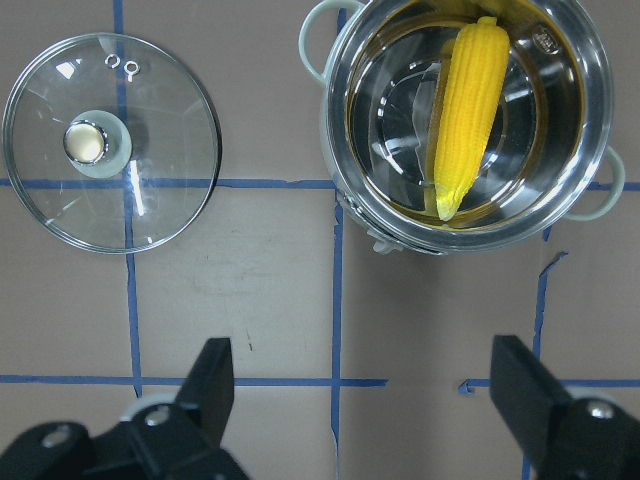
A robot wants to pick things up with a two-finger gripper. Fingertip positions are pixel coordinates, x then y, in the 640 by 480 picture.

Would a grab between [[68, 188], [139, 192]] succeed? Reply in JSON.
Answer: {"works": false, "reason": "misses"}

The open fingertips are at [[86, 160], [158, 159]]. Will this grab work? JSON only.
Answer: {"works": false, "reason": "finger_hits_object"}

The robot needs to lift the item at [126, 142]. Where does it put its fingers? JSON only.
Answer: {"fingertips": [[66, 120], [133, 165]]}

